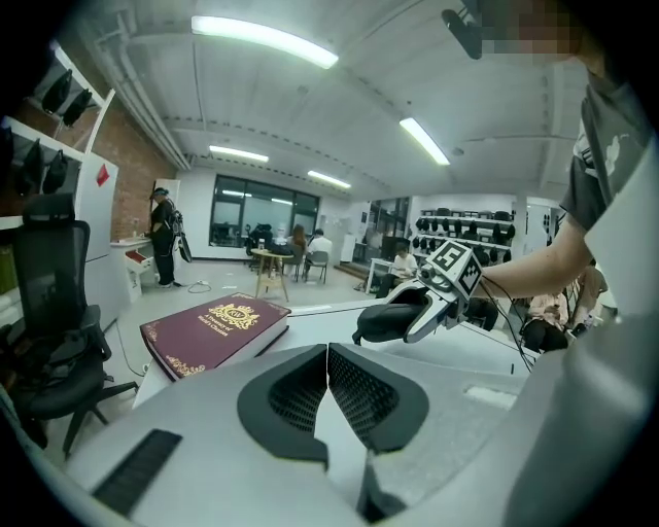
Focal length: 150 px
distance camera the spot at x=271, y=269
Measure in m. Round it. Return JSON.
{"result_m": 2.2}
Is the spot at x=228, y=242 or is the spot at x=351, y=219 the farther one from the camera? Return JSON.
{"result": "spot at x=351, y=219"}
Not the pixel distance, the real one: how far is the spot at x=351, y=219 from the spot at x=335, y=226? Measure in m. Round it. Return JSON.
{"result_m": 0.8}
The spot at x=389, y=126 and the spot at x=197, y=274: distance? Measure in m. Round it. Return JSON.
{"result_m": 4.5}
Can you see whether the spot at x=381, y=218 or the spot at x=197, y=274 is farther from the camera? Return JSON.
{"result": "spot at x=381, y=218"}
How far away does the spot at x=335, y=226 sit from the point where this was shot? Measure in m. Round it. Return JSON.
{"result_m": 5.6}
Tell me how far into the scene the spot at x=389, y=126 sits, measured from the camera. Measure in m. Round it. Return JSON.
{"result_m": 1.8}
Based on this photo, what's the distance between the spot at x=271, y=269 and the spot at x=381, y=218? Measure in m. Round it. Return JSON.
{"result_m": 4.3}
